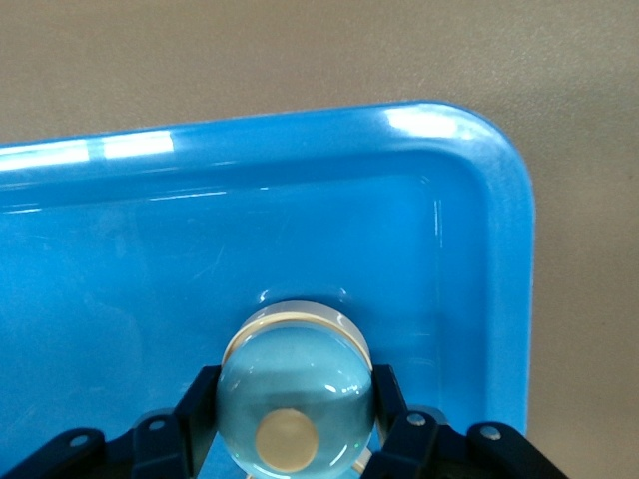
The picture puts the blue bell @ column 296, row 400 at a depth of 11.8 centimeters.
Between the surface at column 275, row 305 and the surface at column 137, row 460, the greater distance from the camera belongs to the surface at column 275, row 305.
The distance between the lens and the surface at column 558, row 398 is 16.8 centimeters.
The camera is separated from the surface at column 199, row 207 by 15.3 centimeters.
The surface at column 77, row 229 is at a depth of 15.9 centimeters.
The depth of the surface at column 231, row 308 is 16.4 centimeters.
